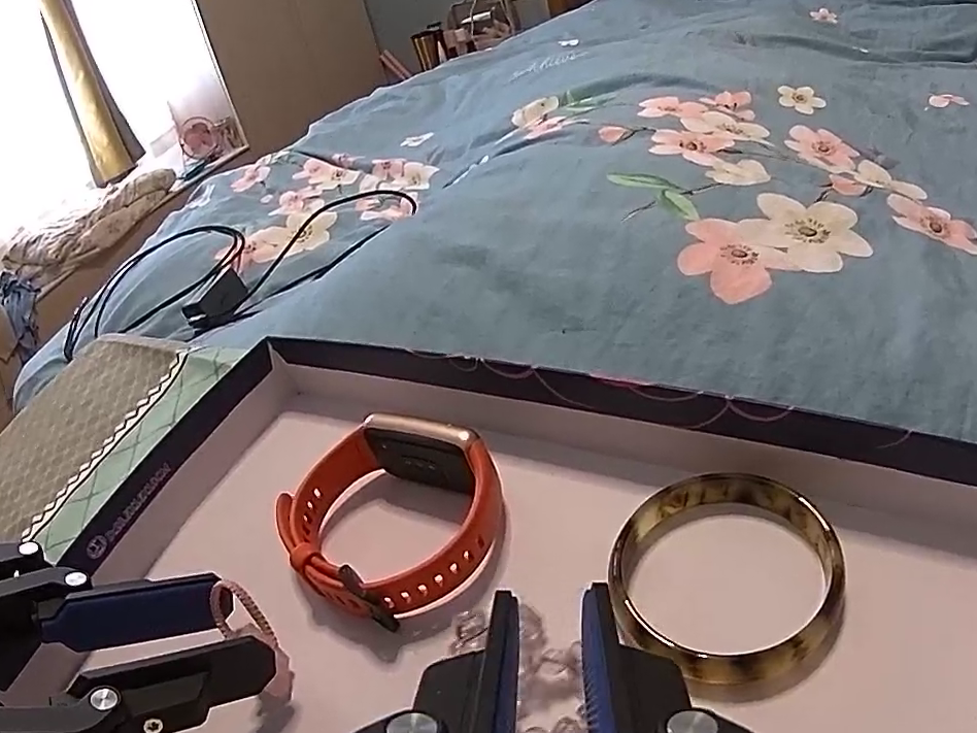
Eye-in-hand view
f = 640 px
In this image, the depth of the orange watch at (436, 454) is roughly 19 centimeters.
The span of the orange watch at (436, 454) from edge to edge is 6 centimeters.
